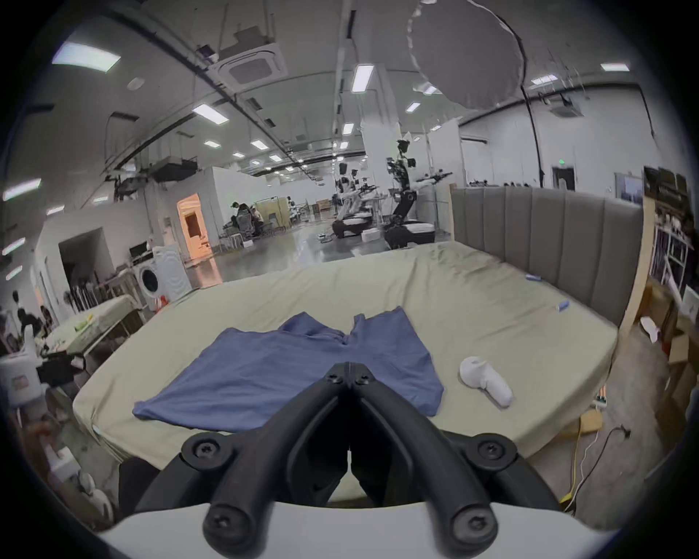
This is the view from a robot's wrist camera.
Input: What depth does the camera see the blue shirt @ (294, 373) at? Reply in plain English.
Output: 42.7 cm or so.
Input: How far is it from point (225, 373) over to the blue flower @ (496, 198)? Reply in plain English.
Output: No blue flower in view, so I can't say.
